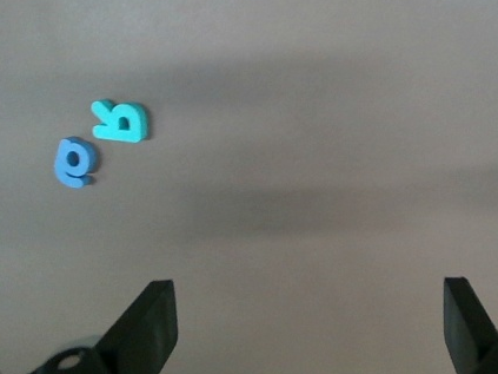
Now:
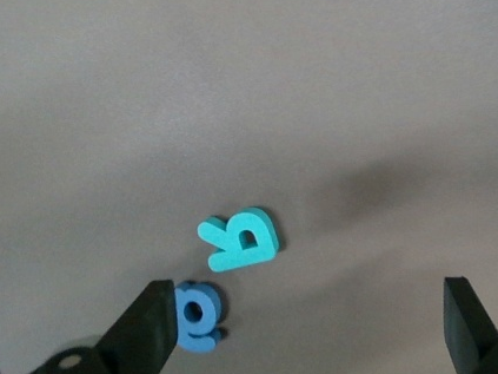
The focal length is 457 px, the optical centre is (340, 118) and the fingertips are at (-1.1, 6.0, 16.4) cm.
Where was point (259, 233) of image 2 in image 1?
[133, 122]
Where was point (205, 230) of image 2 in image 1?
[96, 107]
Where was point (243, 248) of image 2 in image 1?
[119, 128]
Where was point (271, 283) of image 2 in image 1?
[138, 158]
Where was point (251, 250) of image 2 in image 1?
[124, 132]
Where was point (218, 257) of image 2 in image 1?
[100, 128]
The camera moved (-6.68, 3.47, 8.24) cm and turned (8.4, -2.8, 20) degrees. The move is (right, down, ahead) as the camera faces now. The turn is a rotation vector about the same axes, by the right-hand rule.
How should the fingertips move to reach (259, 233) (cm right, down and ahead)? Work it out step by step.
Match in image 1: (133, 122)
Lens distortion: small
With the camera's turn undone = (133, 122) rotated by (-8.4, 2.8, -20) degrees = (180, 255)
Parallax in x = 180 − 259 = -79 px
Pixels from centre = 180 − 340 = -160 px
Depth = (focal length × move right − pixels from centre × move ahead) / parallax = (457 × (-6.68) − (-160) × 8.24) / (-79) = (-3052.76 − (-1318.4)) / (-79) = -1734.36 / (-79) = 22.0 cm
Right of the camera = (x − centre x) × depth / focal length = (259 − 340) × 22.0 / 457 = -3.9 cm
Down from the camera = (y − centre y) × depth / focal length = (233 − 118) × 22.0 / 457 = 5.5 cm
Offset = (right, down, depth) − fingertips = (-3.9, 5.5, 22.0) − (-1.1, 6.0, 16.4) = (-2.8, -0.5, 5.6) cm
Between the fingers? no
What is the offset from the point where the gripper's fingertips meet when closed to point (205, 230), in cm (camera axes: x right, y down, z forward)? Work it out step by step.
Match in image 1: (96, 107)
Lens distortion: small
With the camera's turn undone = (96, 107) rotated by (-8.4, 2.8, -20) degrees = (141, 253)
Parallax in x = 141 − 205 = -64 px
Pixels from centre = 141 − 340 = -199 px
Depth = (focal length × move right − pixels from centre × move ahead) / parallax = (457 × (-6.68) − (-199) × 8.24) / (-64) = (-3052.76 − (-1639.76)) / (-64) = -1413 / (-64) = 22.1 cm
Right of the camera = (x − centre x) × depth / focal length = (205 − 340) × 22.1 / 457 = -6.5 cm
Down from the camera = (y − centre y) × depth / focal length = (230 − 118) × 22.1 / 457 = 5.4 cm
Offset = (right, down, depth) − fingertips = (-6.5, 5.4, 22.1) − (-1.1, 6.0, 16.4) = (-5.4, -0.6, 5.7) cm
Between the fingers? no
